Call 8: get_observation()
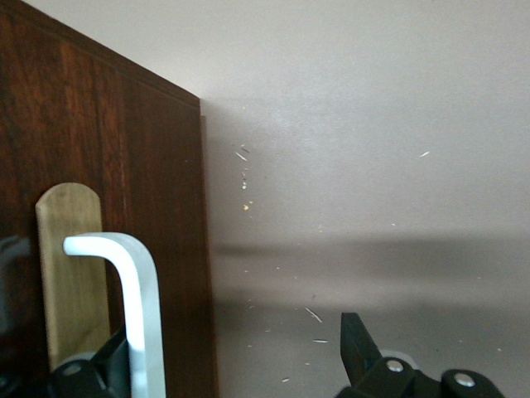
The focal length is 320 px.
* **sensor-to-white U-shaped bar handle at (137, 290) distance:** 12 centimetres.
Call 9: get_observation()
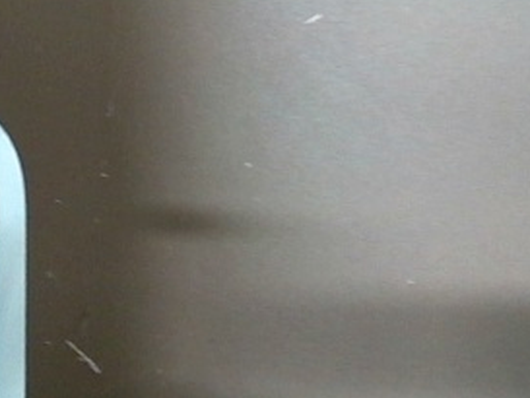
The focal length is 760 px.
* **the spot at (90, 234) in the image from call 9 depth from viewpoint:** 28 centimetres.
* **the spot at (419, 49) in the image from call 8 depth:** 23 centimetres.
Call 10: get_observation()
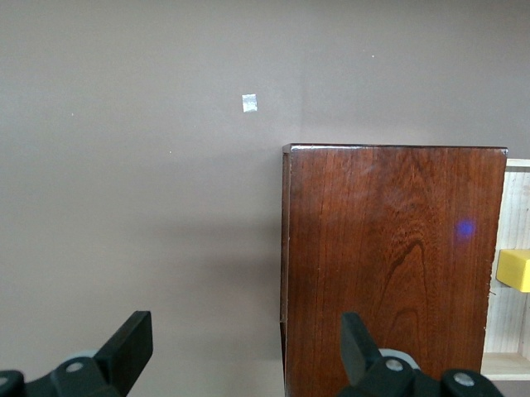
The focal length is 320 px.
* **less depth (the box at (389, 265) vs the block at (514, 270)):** The box.
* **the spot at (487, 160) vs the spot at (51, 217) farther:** The spot at (51, 217).
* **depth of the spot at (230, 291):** 61 centimetres.
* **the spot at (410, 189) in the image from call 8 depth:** 24 centimetres.
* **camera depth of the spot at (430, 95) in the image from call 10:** 57 centimetres.
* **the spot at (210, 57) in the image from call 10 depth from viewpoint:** 55 centimetres.
